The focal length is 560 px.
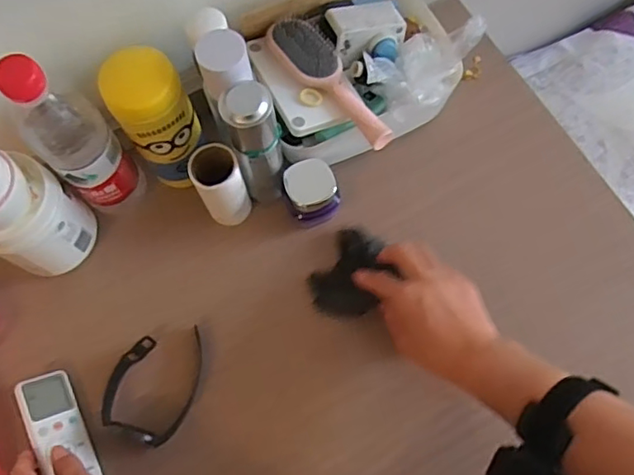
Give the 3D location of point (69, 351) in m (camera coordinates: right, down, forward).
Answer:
(-0.243, 0.112, 0.553)

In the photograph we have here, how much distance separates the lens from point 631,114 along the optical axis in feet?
2.592

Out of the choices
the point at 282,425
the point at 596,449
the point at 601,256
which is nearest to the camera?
the point at 596,449

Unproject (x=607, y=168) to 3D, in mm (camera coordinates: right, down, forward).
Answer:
(396, -94, 768)

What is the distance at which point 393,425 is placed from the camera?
529mm

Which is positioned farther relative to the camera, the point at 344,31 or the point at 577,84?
the point at 577,84

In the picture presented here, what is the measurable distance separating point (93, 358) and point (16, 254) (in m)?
0.122

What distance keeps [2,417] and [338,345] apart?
320mm

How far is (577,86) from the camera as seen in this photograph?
0.827m

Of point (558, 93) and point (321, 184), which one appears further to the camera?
point (558, 93)

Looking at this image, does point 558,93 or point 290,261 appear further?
point 558,93

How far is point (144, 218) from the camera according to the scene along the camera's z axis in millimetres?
605

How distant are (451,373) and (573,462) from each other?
10.9 centimetres

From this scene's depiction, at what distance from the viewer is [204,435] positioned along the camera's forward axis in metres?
0.518

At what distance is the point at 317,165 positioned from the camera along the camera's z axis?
547 millimetres

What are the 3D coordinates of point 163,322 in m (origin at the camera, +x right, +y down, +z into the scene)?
(-0.153, 0.085, 0.562)

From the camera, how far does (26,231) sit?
0.493 metres

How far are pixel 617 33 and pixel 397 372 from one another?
666 mm

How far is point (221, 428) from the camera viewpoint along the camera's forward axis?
0.521 m

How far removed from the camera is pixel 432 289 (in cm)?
47.3

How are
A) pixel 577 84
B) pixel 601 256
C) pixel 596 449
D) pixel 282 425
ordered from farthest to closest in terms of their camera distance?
pixel 577 84 → pixel 601 256 → pixel 282 425 → pixel 596 449

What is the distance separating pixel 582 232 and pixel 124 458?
512mm

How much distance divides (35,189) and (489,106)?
47.6 centimetres
